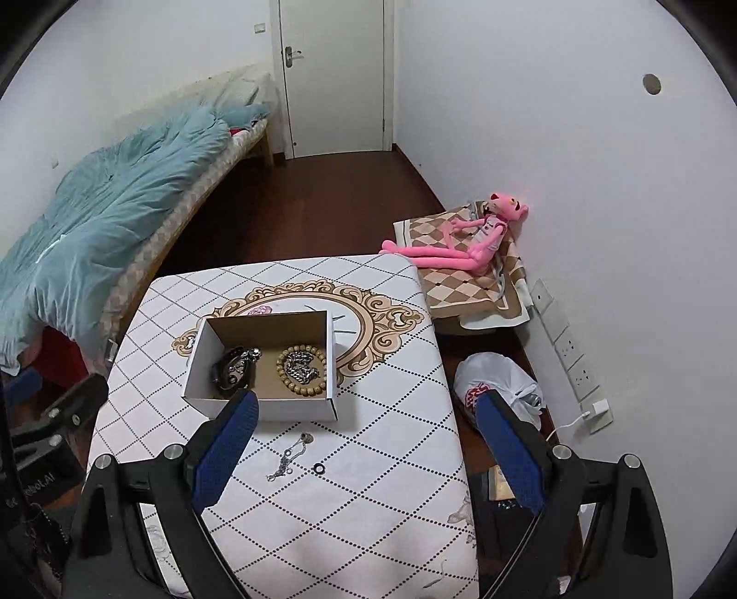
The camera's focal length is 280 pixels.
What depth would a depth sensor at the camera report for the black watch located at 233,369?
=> 14.5 inches
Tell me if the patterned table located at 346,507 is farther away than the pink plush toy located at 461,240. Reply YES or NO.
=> NO
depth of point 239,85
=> 57.5 inches
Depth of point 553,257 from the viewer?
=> 24.3 inches
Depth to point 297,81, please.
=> 64.1 inches
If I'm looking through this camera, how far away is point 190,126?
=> 44.2 inches
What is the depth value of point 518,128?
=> 24.2 inches
